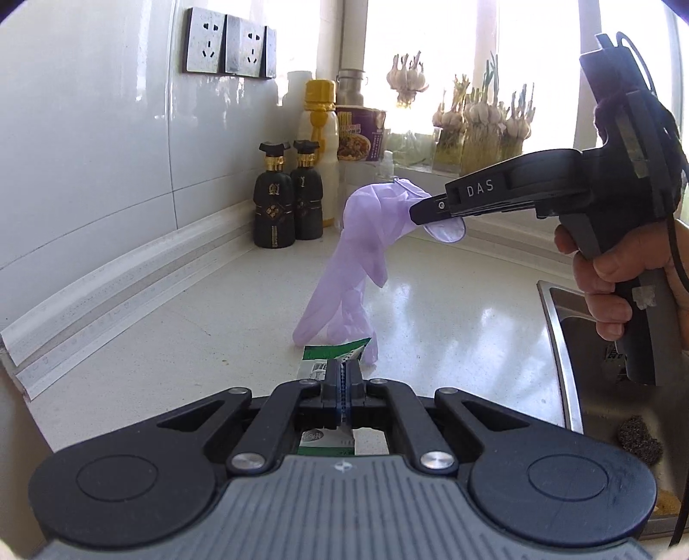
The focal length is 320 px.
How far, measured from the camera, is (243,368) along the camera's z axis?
24.2 cm

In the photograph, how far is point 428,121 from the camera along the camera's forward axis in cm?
51.5

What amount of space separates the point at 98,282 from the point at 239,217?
228mm

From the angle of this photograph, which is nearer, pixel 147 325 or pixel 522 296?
pixel 147 325

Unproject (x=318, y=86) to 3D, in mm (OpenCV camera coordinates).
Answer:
(-44, -319, 421)

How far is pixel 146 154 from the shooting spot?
265 mm

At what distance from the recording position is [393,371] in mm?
252

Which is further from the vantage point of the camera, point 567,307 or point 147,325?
point 567,307

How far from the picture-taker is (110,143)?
21.9 cm

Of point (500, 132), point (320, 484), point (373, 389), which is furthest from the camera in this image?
point (500, 132)

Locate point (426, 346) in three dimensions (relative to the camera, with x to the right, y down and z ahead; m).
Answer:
(0.075, 0.053, 0.283)

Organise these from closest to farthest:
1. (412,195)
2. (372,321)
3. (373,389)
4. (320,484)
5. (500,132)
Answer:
(320,484) < (373,389) < (412,195) < (372,321) < (500,132)

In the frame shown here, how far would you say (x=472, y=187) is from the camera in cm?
14.8

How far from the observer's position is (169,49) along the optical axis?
22.8 cm

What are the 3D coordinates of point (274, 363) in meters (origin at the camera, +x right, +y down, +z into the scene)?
(-0.059, 0.061, 0.251)

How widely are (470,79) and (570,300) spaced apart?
1.393ft

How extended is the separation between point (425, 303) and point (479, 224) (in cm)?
23.4

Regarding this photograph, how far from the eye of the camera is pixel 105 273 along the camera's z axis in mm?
251

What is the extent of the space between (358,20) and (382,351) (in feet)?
2.230

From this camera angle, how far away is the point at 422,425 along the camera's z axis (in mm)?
70

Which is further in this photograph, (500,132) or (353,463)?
(500,132)

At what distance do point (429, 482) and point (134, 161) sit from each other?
1.159 feet

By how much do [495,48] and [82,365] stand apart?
0.788m
